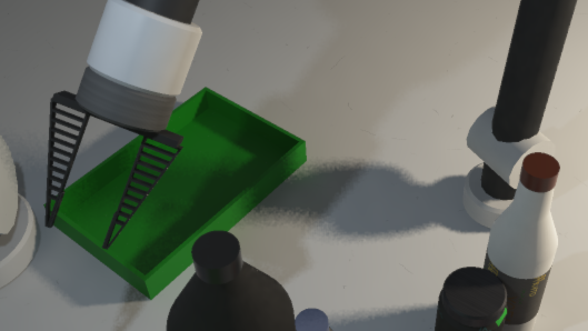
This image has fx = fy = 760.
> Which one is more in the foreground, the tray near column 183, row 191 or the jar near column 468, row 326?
jar
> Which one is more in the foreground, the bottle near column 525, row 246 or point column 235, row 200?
bottle near column 525, row 246
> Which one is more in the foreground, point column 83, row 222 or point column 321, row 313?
point column 321, row 313
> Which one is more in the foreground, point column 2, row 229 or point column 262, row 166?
point column 2, row 229
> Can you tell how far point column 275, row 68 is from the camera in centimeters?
108.9
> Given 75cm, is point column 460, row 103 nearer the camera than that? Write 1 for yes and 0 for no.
0
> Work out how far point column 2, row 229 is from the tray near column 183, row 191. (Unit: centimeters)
21.1
